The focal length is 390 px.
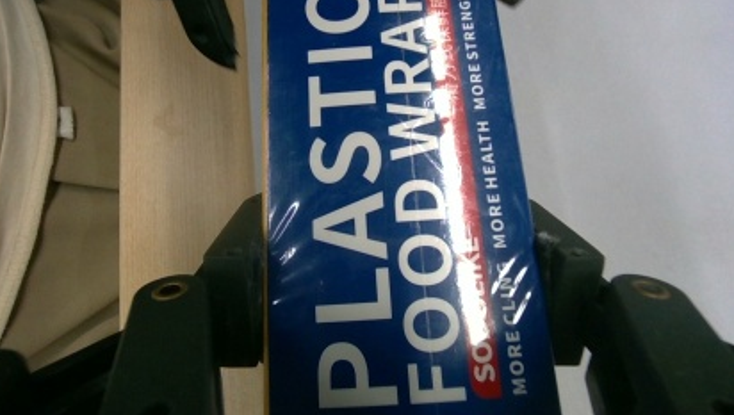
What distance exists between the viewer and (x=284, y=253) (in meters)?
0.068

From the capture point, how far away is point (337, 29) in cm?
7.5

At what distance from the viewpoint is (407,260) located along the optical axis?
0.222 feet

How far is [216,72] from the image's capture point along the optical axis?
209mm

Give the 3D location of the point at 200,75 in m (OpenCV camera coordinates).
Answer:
(-0.090, -0.072, 0.209)

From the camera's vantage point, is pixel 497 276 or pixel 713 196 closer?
pixel 497 276

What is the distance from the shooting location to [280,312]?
2.63 inches

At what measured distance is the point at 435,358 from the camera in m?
0.064

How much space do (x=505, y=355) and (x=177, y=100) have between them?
205 mm

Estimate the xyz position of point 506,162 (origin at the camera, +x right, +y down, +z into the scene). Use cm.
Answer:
(2.5, -0.8, 7.1)

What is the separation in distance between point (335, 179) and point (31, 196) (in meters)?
0.189

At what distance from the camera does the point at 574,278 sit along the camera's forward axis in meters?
0.065

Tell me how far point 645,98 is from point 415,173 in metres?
0.187

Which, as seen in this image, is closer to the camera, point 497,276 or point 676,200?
point 497,276

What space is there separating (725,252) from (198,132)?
0.258 m

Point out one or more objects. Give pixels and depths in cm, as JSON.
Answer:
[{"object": "table", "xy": [184, 127], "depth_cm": 20.2}, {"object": "box", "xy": [387, 214], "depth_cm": 6.9}]

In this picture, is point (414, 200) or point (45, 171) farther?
point (45, 171)

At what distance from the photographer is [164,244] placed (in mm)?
190
